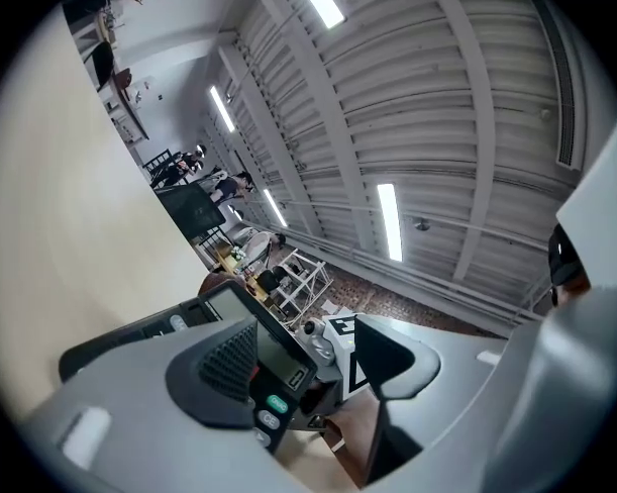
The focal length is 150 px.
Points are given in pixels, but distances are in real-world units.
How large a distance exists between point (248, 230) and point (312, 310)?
6.685 ft

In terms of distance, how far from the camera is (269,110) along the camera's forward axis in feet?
8.229

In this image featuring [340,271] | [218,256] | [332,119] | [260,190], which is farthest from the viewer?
[260,190]

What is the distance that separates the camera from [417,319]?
2116 mm

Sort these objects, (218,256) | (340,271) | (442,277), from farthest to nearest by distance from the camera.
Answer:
(340,271) → (442,277) → (218,256)

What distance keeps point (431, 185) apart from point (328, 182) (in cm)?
191.5

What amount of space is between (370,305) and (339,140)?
2.840m

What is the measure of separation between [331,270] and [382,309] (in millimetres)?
1538

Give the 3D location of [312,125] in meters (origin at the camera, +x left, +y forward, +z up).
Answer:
(-0.074, 2.247, 2.115)

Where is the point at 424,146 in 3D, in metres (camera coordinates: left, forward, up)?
(-1.406, 1.376, 1.197)

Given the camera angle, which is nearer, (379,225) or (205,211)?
(205,211)

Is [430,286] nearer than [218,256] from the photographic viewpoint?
No

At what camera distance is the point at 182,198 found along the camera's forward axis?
0.928 metres

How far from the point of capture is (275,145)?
2895mm

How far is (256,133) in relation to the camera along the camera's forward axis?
3315mm

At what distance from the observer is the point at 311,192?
11.866 ft

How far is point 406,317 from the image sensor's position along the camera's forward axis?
7.318 feet

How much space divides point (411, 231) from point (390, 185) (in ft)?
4.216

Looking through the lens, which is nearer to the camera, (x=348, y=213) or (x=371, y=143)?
(x=371, y=143)

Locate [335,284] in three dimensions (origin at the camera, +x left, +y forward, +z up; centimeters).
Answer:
(-61.1, 333.5, -85.2)

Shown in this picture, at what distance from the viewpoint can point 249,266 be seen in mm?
1873

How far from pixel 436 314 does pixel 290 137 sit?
14.267ft

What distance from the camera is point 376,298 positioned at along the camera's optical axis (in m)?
2.726
